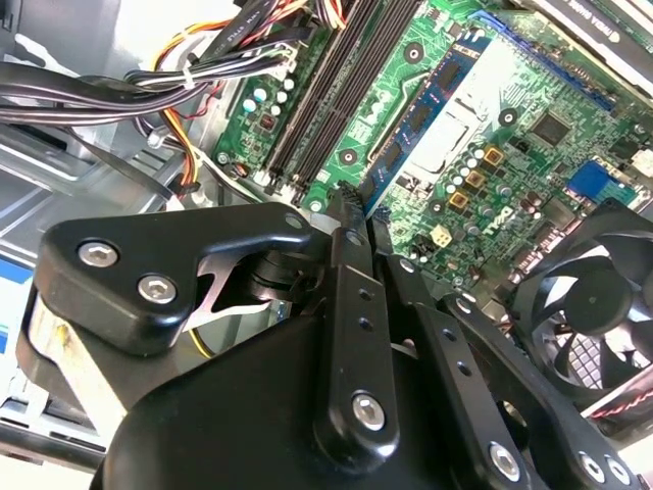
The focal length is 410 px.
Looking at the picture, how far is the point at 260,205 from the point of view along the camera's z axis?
11.2 centimetres

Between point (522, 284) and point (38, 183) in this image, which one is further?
point (522, 284)

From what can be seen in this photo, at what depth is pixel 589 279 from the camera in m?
0.219

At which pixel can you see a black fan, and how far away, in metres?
(592, 296), 0.215 metres

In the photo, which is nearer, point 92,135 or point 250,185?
point 92,135

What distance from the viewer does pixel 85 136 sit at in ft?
0.653

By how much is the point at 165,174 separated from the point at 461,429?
0.218 metres

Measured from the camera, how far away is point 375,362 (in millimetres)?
74

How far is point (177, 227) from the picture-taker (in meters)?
0.089

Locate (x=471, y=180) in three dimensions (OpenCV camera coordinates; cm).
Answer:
(10.0, -4.2, 27.3)

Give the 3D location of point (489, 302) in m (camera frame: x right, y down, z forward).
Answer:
(0.124, 0.045, 0.305)

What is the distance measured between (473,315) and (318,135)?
178 mm

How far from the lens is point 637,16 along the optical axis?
0.219 m

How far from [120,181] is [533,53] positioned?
0.237 metres

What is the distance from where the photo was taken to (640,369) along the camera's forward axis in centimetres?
17.8

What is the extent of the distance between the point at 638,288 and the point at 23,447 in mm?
307

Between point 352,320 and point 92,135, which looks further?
point 92,135

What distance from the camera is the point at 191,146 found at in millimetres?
250
